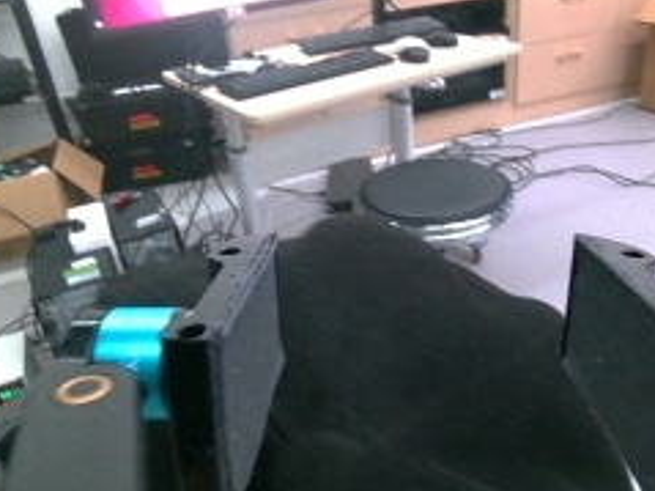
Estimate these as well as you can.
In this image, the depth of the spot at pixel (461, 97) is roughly 2.8 metres.
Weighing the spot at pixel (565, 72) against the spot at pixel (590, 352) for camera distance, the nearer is the spot at pixel (590, 352).
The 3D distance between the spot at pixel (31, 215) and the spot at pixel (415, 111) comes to 1.6 metres.
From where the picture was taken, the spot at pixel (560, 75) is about 2.9 metres away.
